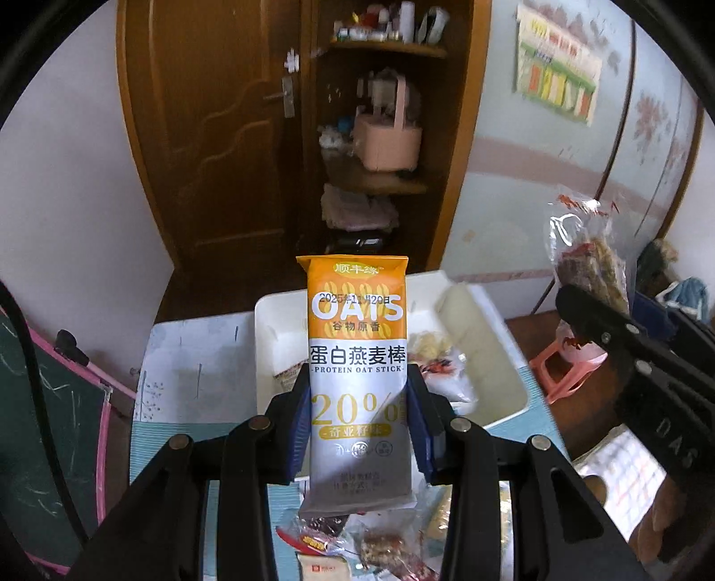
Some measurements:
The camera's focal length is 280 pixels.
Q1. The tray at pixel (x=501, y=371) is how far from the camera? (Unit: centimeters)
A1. The depth is 32.7 centimeters.

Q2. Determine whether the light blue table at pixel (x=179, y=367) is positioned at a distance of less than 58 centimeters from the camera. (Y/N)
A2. Y

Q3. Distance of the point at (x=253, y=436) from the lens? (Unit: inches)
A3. I'd say 2.6 inches.

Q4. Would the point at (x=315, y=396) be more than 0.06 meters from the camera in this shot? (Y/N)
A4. Y

